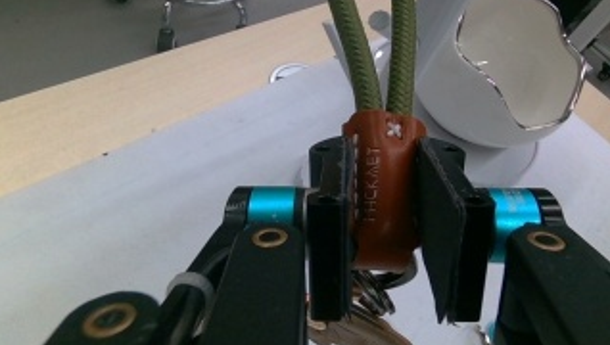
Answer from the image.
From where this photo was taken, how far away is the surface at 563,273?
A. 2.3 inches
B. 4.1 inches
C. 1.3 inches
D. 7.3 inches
A
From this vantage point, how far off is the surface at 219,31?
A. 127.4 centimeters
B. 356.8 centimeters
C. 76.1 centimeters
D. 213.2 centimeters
A
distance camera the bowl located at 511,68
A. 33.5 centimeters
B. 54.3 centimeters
A
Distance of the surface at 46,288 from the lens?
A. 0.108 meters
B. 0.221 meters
B
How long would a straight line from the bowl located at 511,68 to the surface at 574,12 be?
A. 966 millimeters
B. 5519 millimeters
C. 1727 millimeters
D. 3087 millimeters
C
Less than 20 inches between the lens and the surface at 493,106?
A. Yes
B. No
A
